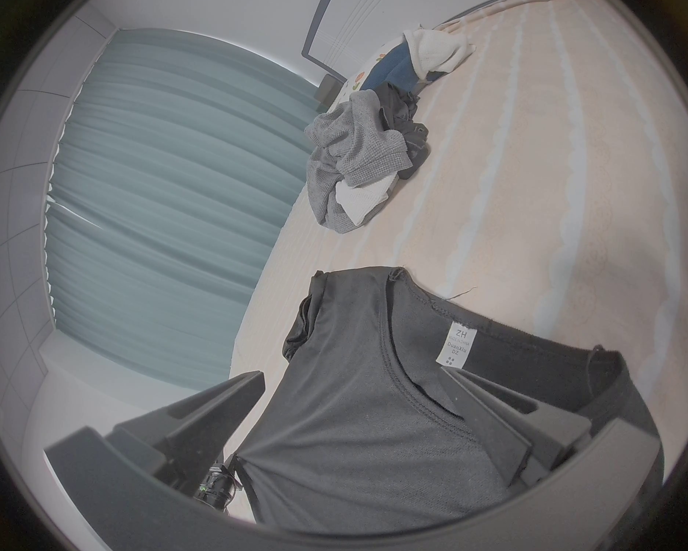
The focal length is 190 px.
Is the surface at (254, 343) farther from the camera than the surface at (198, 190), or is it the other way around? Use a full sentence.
Comparing the surface at (254, 343) with the surface at (198, 190), the object at greater depth is the surface at (198, 190).

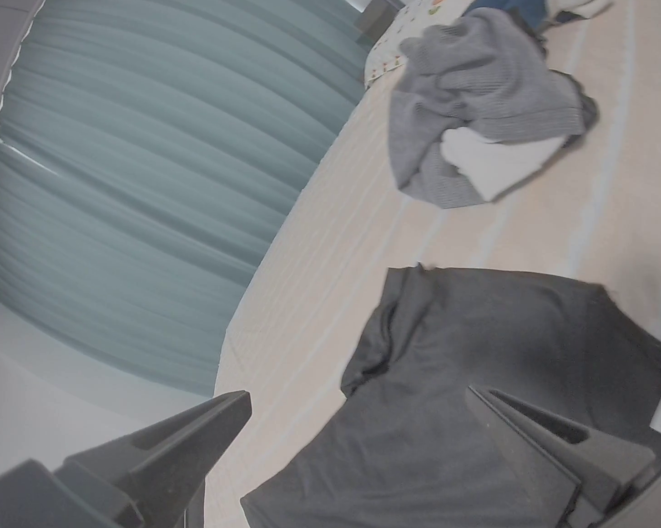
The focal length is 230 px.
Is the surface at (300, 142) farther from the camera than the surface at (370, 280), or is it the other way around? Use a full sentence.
Comparing the surface at (300, 142) with the surface at (370, 280), the object at greater depth is the surface at (300, 142).

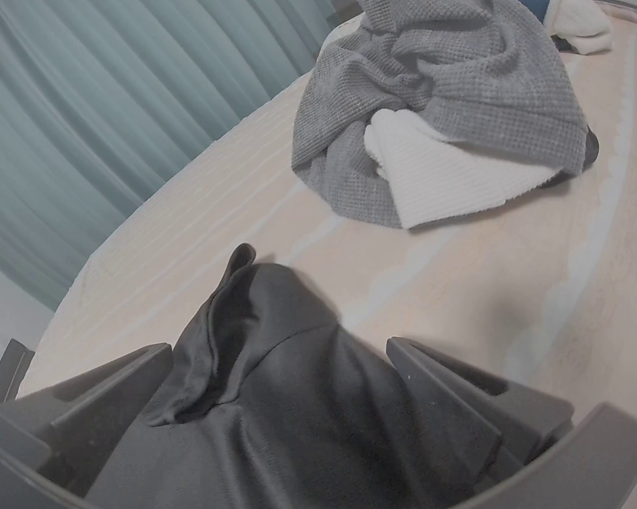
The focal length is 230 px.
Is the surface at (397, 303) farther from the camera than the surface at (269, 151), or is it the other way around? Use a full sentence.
Comparing the surface at (397, 303) with the surface at (269, 151), the object at greater depth is the surface at (269, 151).

